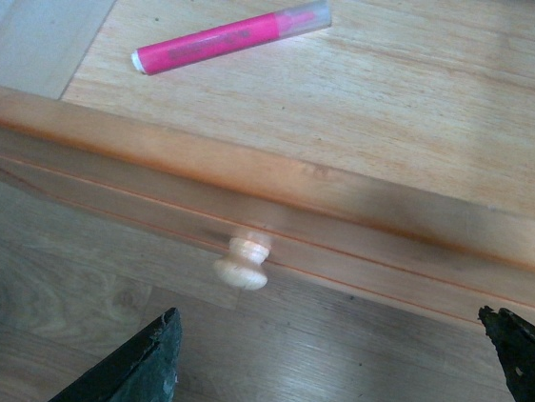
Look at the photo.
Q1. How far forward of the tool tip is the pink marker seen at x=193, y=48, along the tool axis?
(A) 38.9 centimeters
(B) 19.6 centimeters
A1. B

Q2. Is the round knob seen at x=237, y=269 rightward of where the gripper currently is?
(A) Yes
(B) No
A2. B

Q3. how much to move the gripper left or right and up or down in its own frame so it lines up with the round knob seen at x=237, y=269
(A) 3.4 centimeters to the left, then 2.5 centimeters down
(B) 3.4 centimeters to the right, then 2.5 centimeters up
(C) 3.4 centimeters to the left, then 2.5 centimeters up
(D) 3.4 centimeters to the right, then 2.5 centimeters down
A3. A

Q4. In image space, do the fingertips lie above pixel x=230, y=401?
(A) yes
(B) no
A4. A

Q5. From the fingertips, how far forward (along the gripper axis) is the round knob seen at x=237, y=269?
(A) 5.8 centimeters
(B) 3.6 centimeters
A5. A

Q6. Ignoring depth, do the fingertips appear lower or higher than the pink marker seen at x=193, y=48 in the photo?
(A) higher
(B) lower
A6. B

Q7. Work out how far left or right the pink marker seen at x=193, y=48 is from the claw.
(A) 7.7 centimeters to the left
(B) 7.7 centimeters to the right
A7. A

